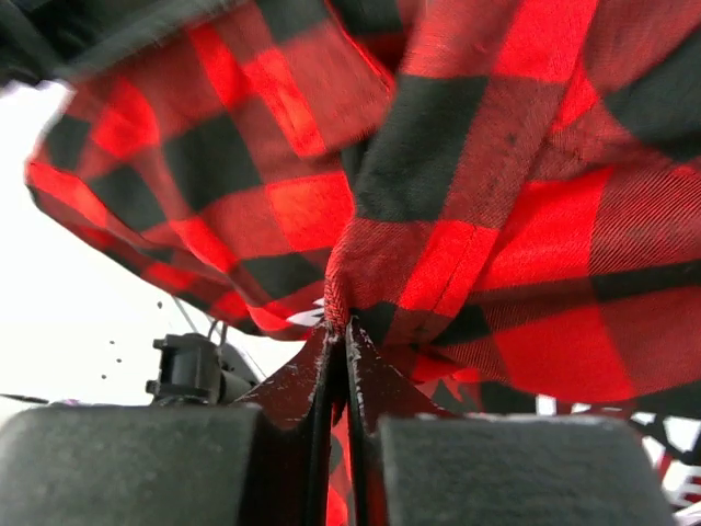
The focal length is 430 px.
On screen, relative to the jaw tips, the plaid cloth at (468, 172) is higher.
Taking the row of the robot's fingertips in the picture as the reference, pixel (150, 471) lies below it.
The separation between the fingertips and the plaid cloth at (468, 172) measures 0.066m.
